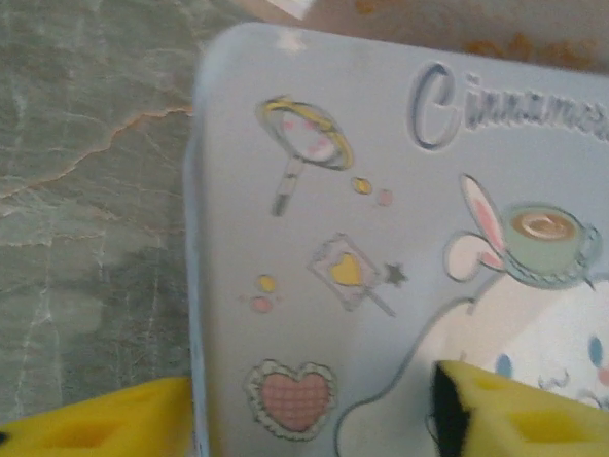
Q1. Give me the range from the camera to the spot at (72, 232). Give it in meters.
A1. Roughly 0.131 meters.

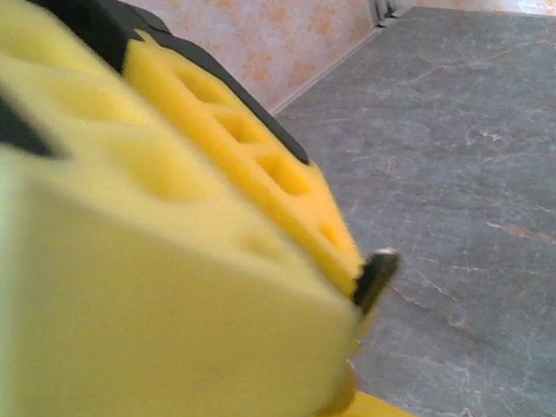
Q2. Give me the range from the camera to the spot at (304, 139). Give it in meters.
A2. Roughly 0.576 meters.

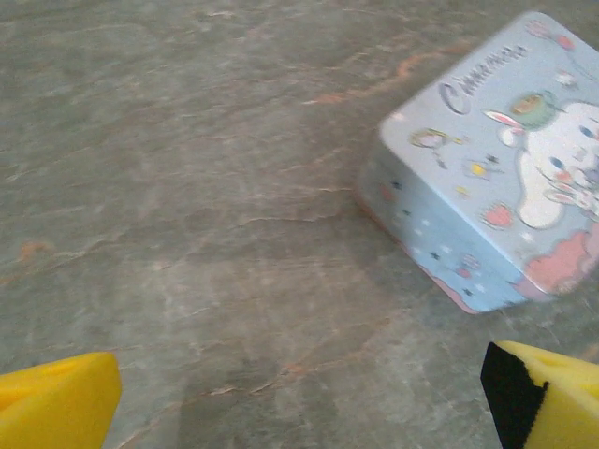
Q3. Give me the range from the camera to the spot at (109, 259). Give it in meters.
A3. Roughly 0.234 meters.

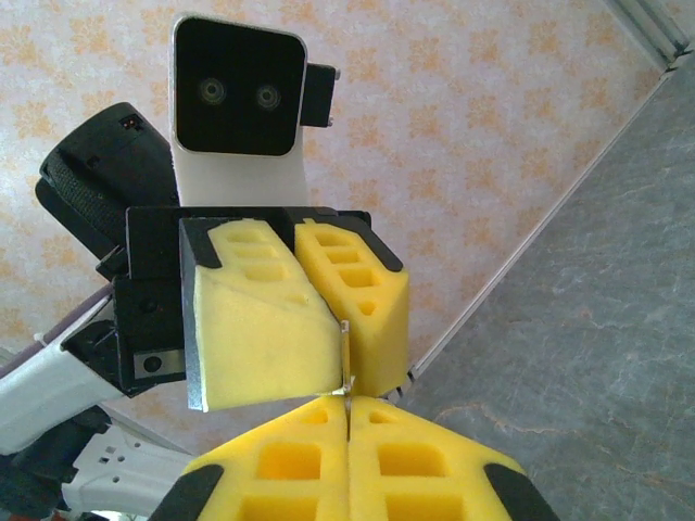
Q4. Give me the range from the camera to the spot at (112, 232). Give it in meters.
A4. Roughly 0.211 meters.

